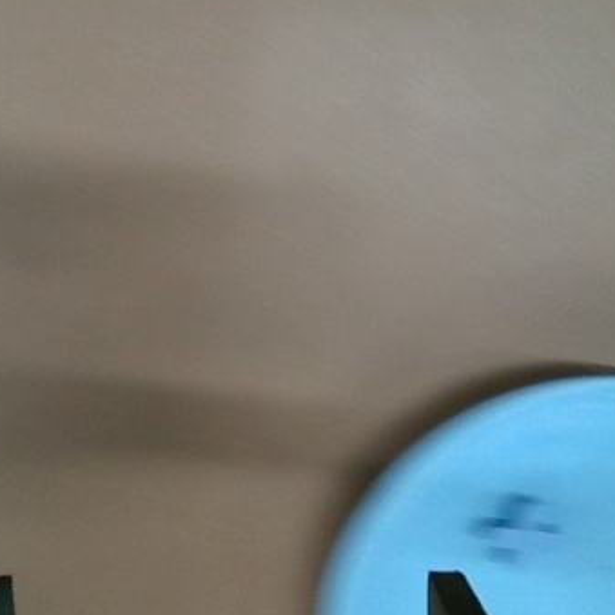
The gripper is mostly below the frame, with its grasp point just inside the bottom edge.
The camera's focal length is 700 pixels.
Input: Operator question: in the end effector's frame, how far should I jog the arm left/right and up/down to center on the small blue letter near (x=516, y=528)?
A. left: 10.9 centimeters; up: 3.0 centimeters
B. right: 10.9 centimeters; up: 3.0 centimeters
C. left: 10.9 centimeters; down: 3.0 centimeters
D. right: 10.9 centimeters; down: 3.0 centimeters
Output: D. right: 10.9 centimeters; down: 3.0 centimeters
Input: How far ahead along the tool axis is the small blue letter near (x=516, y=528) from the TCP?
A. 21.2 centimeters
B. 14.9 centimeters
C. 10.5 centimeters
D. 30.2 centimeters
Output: C. 10.5 centimeters
